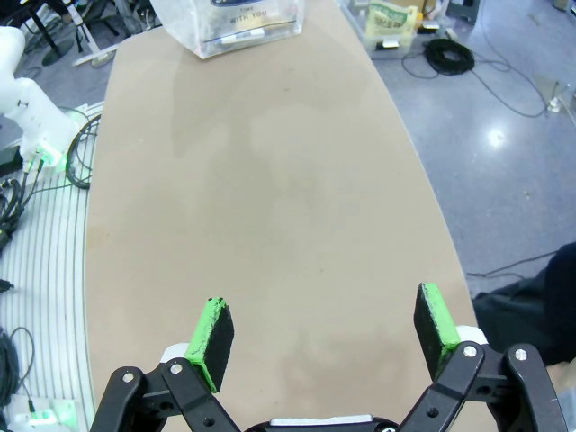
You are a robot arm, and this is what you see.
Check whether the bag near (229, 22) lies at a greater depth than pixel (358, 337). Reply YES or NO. YES.
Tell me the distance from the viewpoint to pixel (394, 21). 1.60 metres or so.
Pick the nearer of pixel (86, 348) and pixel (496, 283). Looks like pixel (86, 348).
